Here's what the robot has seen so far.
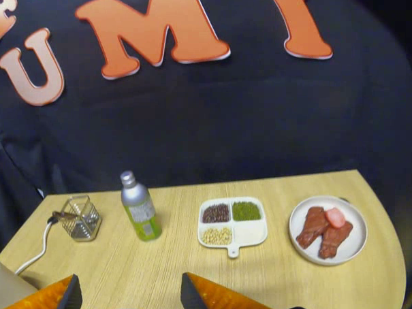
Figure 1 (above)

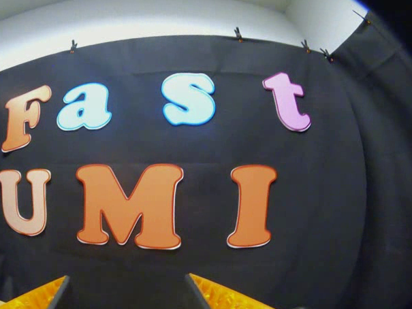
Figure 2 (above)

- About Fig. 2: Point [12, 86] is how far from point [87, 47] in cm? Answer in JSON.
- {"value_cm": 49.6}
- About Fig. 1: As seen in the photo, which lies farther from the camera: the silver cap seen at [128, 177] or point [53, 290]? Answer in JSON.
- {"value": "silver cap seen at [128, 177]"}
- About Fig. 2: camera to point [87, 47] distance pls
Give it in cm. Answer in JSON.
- {"value_cm": 93.0}
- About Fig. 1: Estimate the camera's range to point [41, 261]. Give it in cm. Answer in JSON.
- {"value_cm": 42.0}
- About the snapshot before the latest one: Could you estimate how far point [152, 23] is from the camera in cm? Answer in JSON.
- {"value_cm": 49.3}
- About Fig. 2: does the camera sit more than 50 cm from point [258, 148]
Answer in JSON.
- {"value": true}
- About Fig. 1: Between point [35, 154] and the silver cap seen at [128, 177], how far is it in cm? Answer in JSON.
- {"value_cm": 75.2}
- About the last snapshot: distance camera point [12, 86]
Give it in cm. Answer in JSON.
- {"value_cm": 84.9}
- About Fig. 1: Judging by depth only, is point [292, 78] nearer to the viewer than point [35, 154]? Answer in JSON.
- {"value": true}
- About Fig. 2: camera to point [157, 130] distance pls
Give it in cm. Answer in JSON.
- {"value_cm": 77.3}
